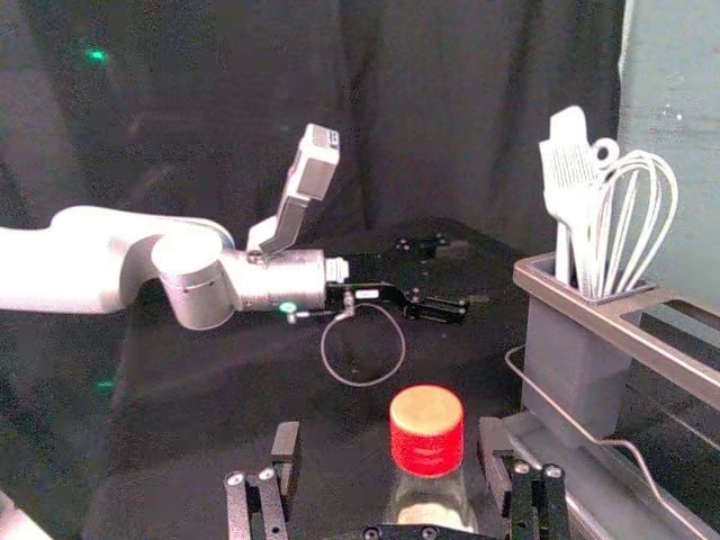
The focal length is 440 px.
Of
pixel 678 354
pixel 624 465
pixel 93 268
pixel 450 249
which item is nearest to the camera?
pixel 678 354

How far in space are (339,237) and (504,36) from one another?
48.6 cm

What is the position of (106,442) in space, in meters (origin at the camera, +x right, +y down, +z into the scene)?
(-0.246, 0.167, 0.427)

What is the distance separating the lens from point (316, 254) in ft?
1.39

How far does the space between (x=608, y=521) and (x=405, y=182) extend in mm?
700

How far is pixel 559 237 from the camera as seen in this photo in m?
0.30

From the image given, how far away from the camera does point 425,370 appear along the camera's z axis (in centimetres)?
48.7

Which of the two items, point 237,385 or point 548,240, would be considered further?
point 548,240

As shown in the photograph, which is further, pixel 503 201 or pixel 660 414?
pixel 503 201

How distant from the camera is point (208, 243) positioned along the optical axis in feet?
1.33

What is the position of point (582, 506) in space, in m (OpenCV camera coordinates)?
(0.159, 0.168, 0.312)

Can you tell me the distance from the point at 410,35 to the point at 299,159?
57.8 cm

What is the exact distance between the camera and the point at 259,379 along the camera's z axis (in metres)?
0.50

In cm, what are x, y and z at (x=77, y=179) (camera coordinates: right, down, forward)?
(-48.1, -15.7, 74.8)

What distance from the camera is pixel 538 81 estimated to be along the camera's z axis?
855 millimetres

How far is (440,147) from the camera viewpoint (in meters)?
0.89

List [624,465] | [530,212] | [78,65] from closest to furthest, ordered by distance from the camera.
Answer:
1. [624,465]
2. [78,65]
3. [530,212]

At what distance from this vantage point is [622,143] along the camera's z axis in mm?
868

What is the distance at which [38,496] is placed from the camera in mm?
996

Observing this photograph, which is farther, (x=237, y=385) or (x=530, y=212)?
(x=530, y=212)

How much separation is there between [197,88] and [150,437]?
55.9cm

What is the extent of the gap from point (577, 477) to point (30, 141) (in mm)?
874

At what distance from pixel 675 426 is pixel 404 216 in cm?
62.4
